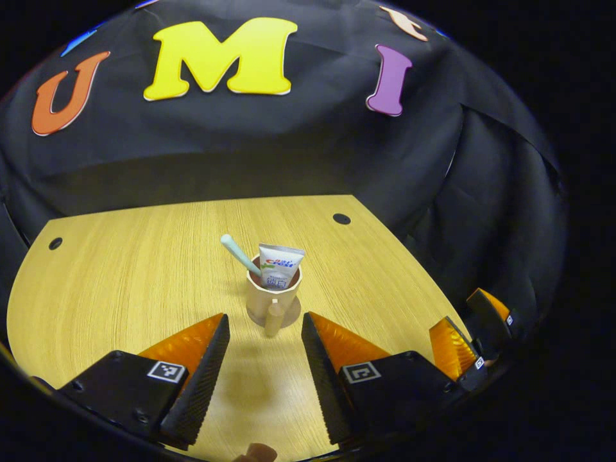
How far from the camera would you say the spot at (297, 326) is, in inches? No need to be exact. 12 in
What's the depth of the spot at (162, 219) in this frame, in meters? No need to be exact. 0.42 m
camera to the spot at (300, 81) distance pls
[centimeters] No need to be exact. 30 cm
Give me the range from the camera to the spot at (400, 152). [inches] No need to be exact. 20 in
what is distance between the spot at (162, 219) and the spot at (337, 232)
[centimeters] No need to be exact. 45 cm
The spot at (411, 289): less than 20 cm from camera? no
